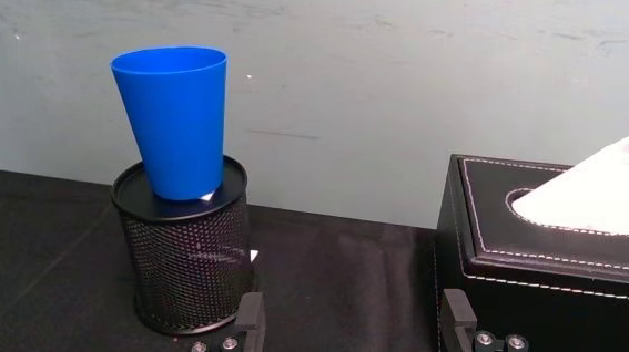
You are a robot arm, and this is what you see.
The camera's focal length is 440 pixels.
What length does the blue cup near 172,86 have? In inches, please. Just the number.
3.7
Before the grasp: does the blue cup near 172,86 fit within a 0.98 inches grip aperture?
nope
